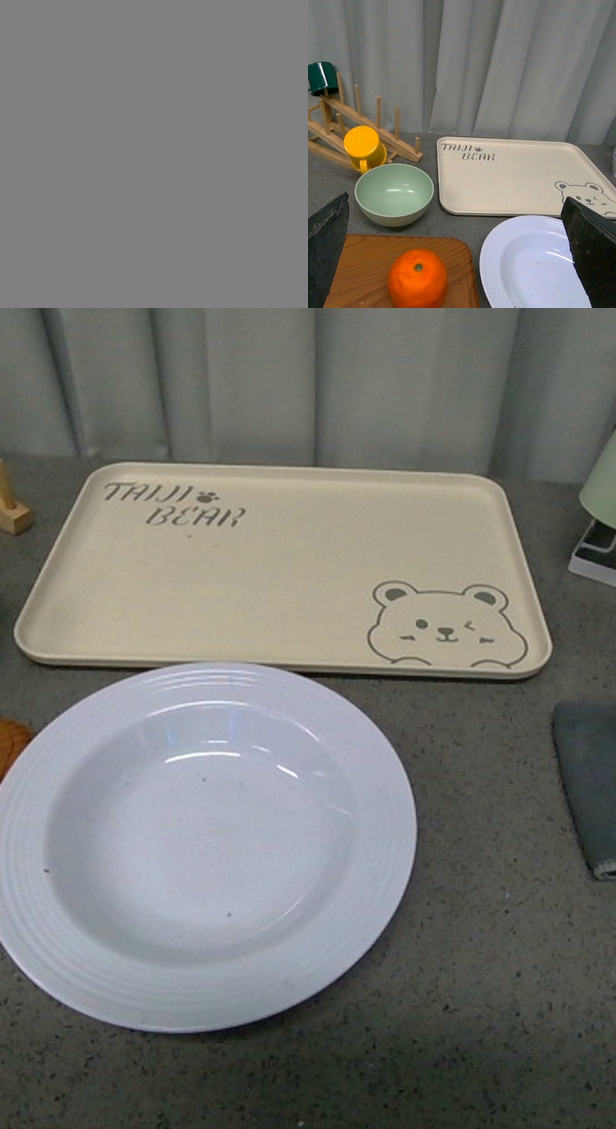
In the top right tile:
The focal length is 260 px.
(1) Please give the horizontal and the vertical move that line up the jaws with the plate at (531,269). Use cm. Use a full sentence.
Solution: The planar move that aligns the end effector with the plate at (531,269) is 14.7 centimeters right and 27.8 centimeters down.
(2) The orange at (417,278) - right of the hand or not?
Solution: no
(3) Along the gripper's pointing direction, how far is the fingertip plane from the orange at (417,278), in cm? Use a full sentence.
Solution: Projected onto the approach axis, the distance from the fingertips to the orange at (417,278) comes to 10.5 centimeters.
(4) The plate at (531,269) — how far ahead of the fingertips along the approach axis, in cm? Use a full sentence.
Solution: In the pointing direction, the distance still to close between the jaws and the plate at (531,269) is 17.4 centimeters.
